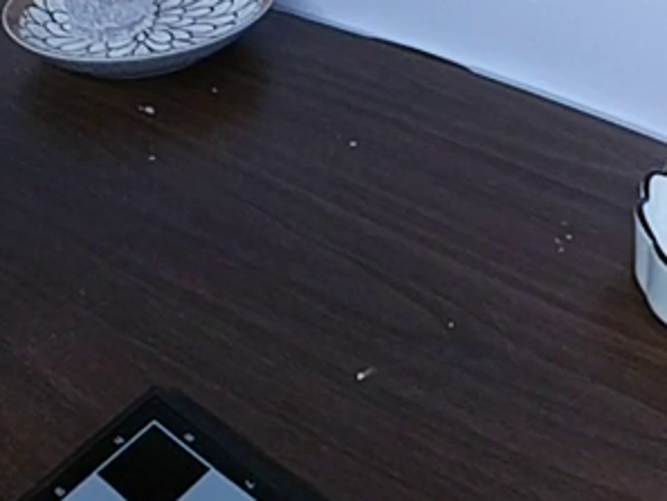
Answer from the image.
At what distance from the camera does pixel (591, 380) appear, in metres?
0.336 metres
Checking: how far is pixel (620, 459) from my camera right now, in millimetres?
303 millimetres
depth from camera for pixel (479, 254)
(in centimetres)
39.8 centimetres
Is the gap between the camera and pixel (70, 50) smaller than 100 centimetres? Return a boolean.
true
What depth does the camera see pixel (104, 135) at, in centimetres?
46.7 centimetres
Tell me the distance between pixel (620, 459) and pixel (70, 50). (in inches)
18.1 inches
